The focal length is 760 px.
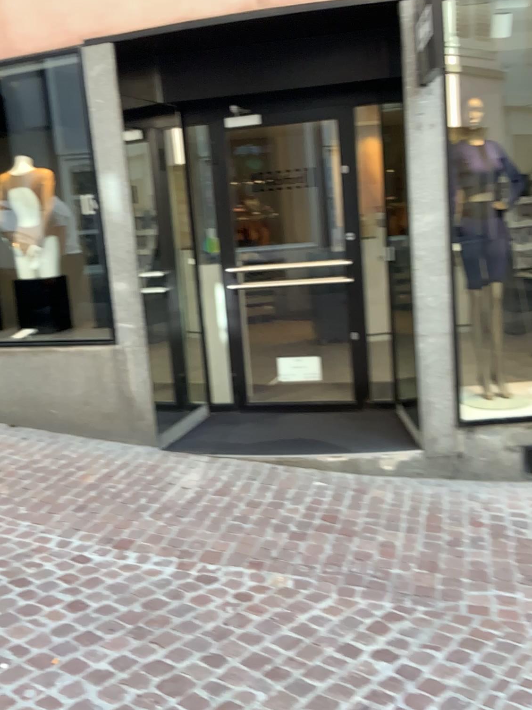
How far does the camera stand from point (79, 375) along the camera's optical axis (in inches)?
194

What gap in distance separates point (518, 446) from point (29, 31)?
3.86m

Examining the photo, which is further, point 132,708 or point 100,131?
point 100,131

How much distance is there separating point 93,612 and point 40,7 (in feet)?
11.6

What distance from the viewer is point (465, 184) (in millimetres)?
4681

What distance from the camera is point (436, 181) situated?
13.9ft

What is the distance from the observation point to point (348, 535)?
3.76 metres

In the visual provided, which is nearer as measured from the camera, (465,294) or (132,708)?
(132,708)

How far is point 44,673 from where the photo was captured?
2.55 meters

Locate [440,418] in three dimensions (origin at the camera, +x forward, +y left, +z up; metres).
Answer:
(4.48, -1.02, -0.37)

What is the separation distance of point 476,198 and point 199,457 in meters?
2.32

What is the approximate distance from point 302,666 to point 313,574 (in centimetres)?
72

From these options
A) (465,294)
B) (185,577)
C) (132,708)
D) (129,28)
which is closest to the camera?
(132,708)

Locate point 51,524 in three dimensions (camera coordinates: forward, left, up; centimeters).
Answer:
(376, 106, -83)

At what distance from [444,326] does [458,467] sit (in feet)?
2.79

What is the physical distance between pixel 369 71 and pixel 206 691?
3732mm

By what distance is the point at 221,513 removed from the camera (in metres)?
3.96

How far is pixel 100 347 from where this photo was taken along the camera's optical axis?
4869 millimetres

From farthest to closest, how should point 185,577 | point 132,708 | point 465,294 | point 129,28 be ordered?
point 465,294 > point 129,28 > point 185,577 > point 132,708

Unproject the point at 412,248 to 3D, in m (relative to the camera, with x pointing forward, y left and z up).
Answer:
(4.36, -0.84, 0.61)

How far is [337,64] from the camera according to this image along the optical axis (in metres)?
4.71

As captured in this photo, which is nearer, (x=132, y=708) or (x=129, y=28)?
(x=132, y=708)

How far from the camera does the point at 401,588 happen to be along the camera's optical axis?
3.26m
